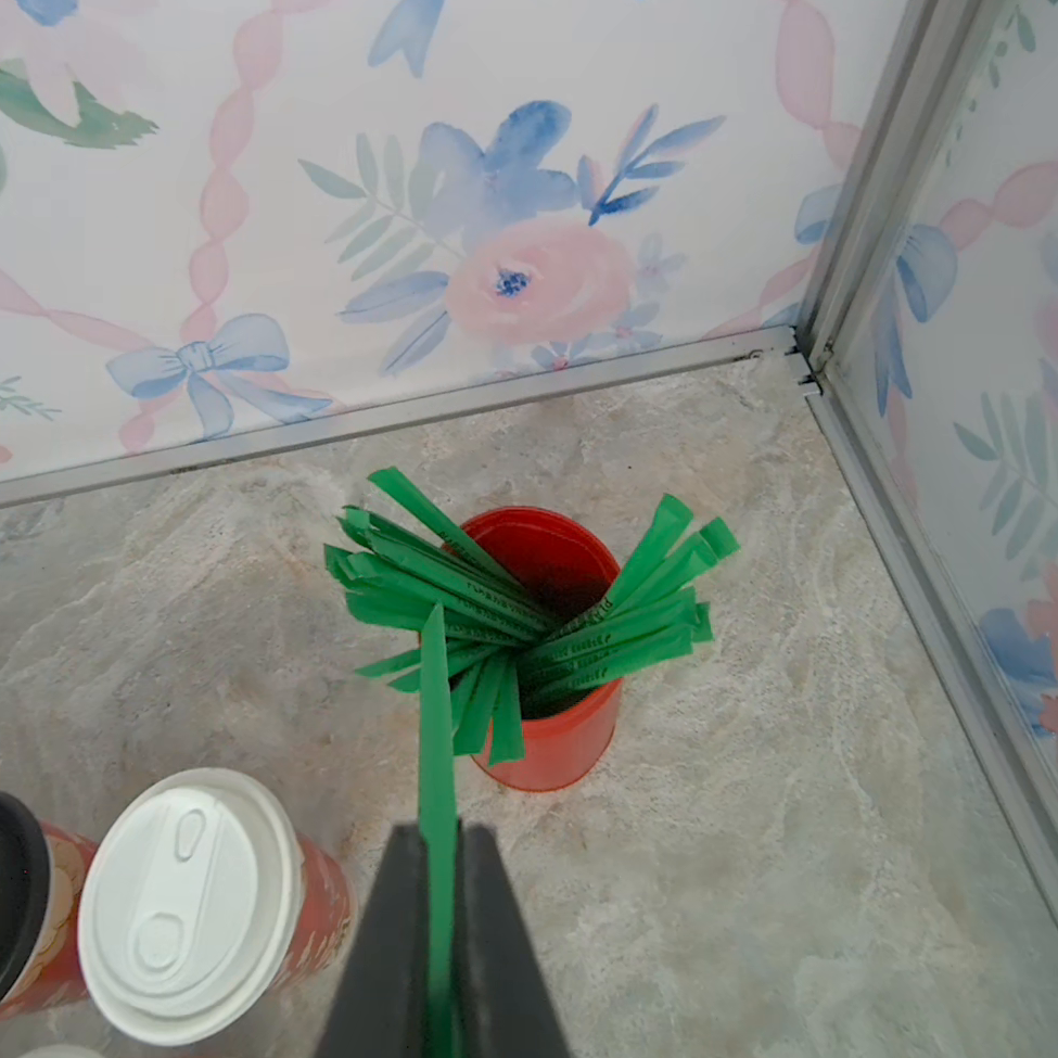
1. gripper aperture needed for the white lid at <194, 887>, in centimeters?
9
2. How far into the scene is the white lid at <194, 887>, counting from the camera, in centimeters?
29
